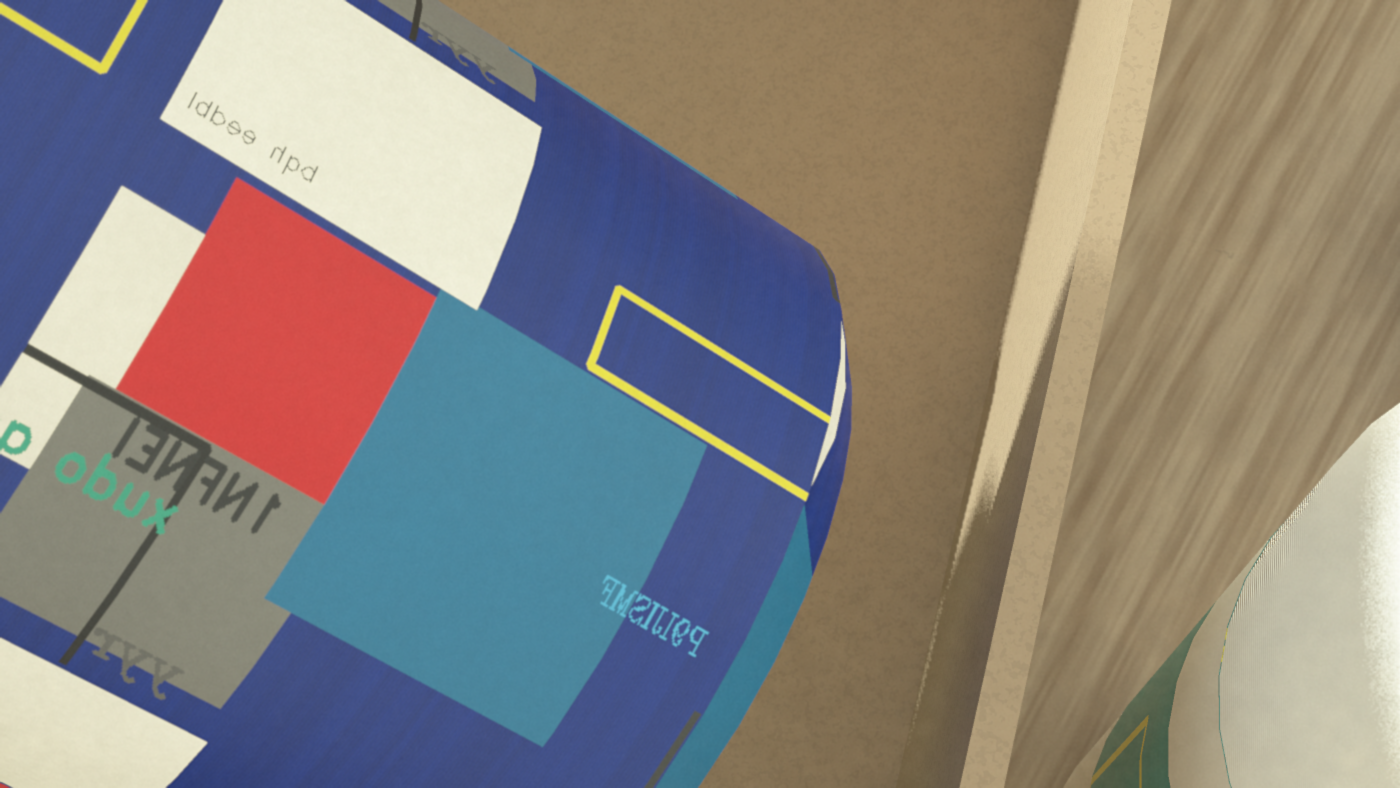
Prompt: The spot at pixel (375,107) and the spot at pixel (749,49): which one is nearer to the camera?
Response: The spot at pixel (375,107).

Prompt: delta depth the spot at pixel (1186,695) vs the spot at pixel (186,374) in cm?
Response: 6.7 centimeters.

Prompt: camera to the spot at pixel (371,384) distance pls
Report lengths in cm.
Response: 17.3 centimeters.

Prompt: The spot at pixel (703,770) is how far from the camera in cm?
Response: 19.1 centimeters.

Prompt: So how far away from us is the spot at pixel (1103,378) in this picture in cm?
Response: 35.4 centimeters.

